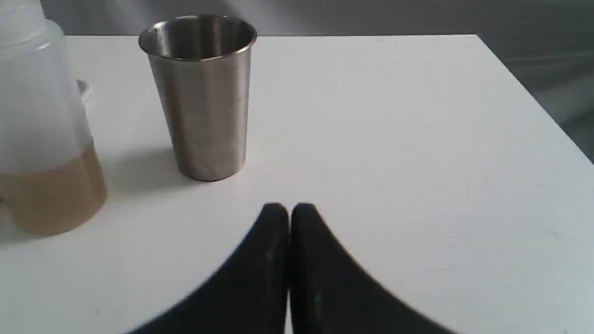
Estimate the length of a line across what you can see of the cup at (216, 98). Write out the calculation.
Real size ≈ 14.1 cm
Opposite edges: (190, 15), (240, 169)
Size in pixels = √((240 - 190)² + (169 - 15)²) = 162 px
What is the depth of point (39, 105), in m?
0.29
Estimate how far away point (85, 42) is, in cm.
63.1
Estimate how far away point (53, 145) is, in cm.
30.7
